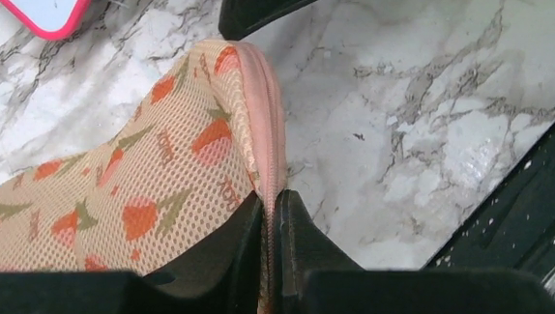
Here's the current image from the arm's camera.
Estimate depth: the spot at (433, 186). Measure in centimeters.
28.8
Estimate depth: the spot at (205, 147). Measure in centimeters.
18.2
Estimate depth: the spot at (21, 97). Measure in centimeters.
31.8
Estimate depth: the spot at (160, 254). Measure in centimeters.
17.8
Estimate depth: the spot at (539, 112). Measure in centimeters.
28.8
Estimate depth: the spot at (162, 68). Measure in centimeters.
31.2
